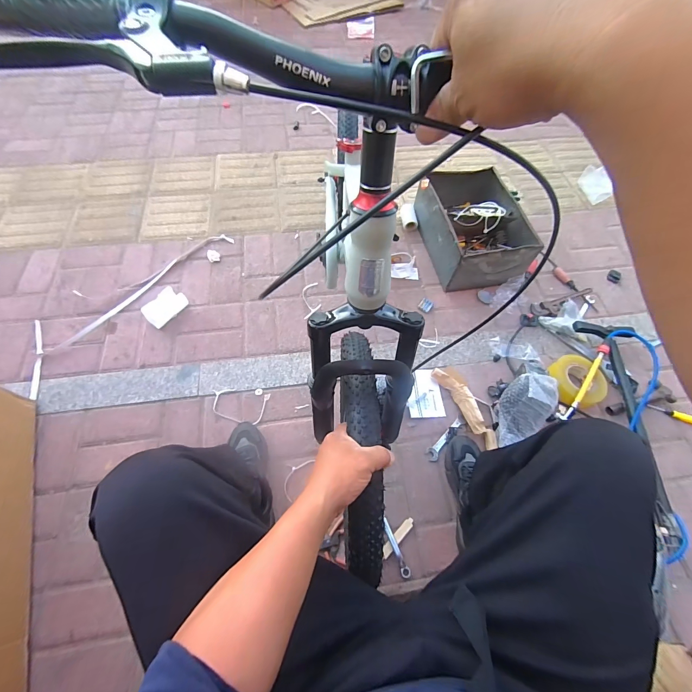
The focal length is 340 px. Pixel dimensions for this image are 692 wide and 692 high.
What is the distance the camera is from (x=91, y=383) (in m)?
0.913

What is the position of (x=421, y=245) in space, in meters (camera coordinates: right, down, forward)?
(0.277, -0.362, 1.212)

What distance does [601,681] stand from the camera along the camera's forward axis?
0.350 metres

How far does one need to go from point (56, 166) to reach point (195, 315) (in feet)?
3.153

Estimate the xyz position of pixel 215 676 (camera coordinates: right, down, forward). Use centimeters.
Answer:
(-10.4, 26.4, 26.9)

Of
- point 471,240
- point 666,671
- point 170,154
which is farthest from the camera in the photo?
point 170,154

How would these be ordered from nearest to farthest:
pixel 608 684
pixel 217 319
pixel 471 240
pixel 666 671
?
pixel 608 684 → pixel 666 671 → pixel 217 319 → pixel 471 240

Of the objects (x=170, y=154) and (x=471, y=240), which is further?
(x=170, y=154)

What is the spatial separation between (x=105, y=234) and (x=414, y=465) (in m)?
1.273

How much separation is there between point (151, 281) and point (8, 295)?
0.405m

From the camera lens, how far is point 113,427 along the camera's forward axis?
0.866 meters

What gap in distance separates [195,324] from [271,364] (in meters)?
0.271

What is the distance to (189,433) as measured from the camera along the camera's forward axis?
0.861 m

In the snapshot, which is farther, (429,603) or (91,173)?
(91,173)

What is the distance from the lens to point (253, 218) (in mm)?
1220

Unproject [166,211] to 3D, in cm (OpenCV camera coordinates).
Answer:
(-66.0, -49.5, 124.5)

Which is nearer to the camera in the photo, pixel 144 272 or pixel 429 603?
pixel 429 603

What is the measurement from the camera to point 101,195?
1.255 m

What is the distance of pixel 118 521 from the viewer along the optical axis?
0.353 meters

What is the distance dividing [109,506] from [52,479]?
0.632m

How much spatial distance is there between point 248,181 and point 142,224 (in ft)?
1.388

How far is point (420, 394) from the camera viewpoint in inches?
36.79

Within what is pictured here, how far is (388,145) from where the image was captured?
0.311m
